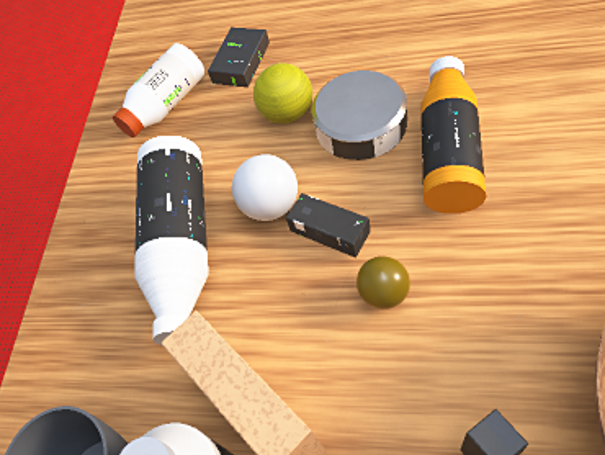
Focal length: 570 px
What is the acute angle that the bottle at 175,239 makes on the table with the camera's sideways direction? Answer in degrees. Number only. 82
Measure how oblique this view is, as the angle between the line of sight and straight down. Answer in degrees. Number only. 32
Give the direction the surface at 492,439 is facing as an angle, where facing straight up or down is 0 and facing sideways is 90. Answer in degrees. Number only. 0
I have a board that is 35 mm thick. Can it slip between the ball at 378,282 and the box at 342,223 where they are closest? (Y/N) N
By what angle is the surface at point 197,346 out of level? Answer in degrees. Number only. 0
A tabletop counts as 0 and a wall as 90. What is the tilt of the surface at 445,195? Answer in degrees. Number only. 90
